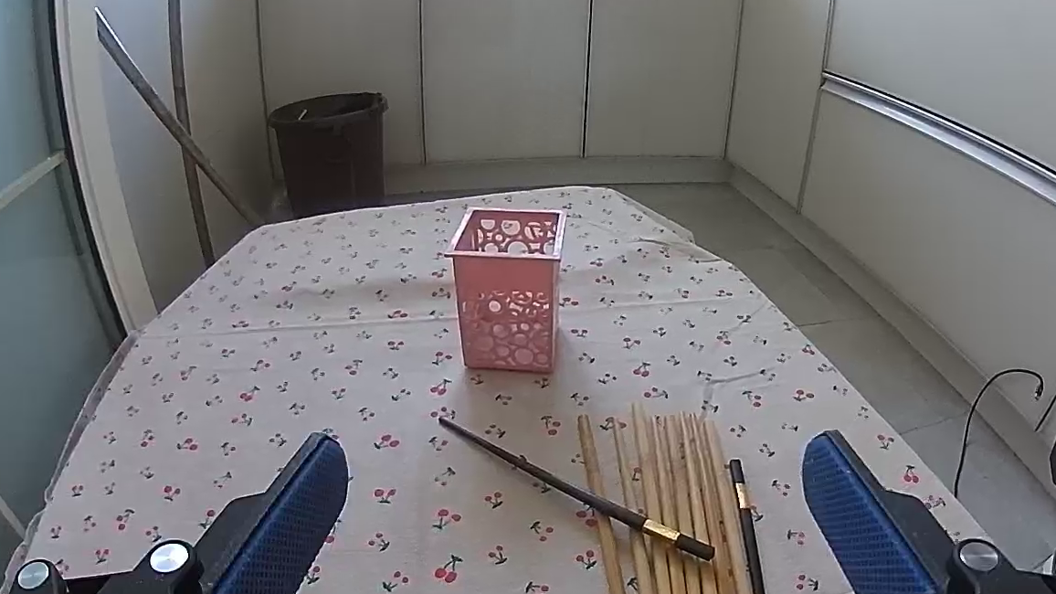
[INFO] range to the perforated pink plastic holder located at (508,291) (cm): 38.6
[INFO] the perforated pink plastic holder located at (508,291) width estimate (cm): 7.3
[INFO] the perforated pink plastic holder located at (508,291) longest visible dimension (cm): 12.4
